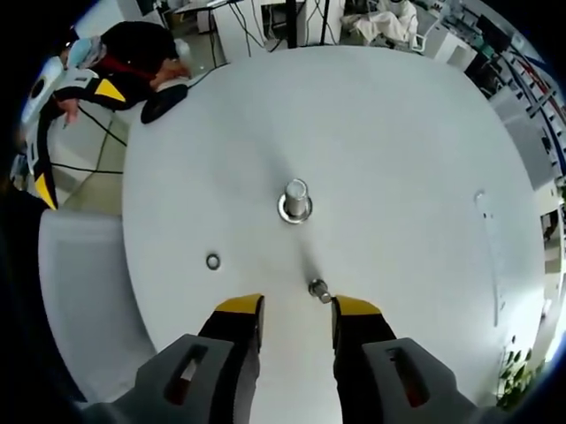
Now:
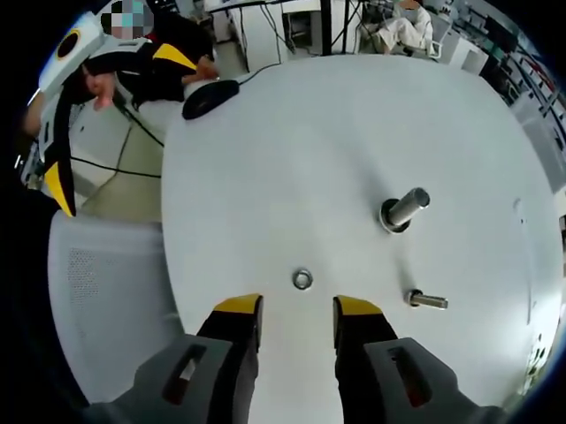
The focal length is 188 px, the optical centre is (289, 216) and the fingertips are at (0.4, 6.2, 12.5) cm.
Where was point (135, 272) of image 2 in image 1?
[100, 259]
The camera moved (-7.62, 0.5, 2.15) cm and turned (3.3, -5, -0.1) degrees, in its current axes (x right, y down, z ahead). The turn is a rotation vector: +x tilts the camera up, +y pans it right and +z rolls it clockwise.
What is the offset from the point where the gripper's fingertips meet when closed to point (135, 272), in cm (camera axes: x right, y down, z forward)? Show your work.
Same point in image 1: (100, 259)
Lens distortion: too large to triangulate
Estimated depth ≈ 18.8 cm
Right of the camera ≈ -21.5 cm
Down from the camera ≈ 7.8 cm
From the fingertips = (right, down, depth) − fingertips = (-21.5, 7.8, 18.8) − (0.4, 6.2, 12.5) = (-21.9, 1.6, 6.3) cm
Between the fingers? no
